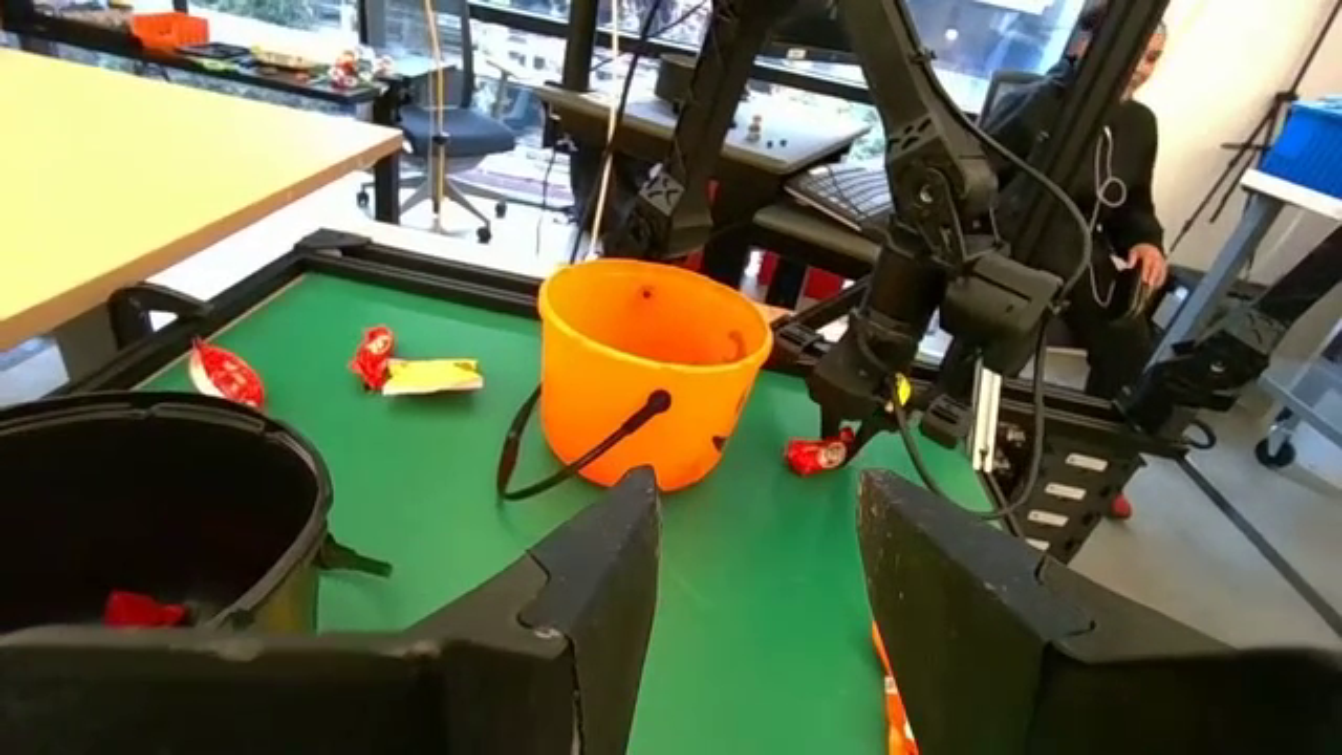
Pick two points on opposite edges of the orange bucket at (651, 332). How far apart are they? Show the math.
True size ≈ 15.8 cm
Edge pixels: (542, 375), (755, 375)
Size in the image = 755 − 542 = 213 px
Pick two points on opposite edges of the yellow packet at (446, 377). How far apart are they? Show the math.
True size ≈ 7.5 cm
Edge pixels: (388, 377), (481, 377)
Size in the image = 481 − 388 = 93 px
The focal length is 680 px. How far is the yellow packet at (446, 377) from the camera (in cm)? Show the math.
Depth = focal length × true size ÷ size in the image = 680 × 7.5 ÷ 93 = 54.8 cm
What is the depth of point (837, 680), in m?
0.423
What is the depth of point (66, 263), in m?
0.605
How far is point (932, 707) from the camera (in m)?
0.079
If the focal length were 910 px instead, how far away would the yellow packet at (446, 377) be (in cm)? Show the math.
Depth = focal length × true size ÷ size in the image = 910 × 7.5 ÷ 93 = 73.4 cm
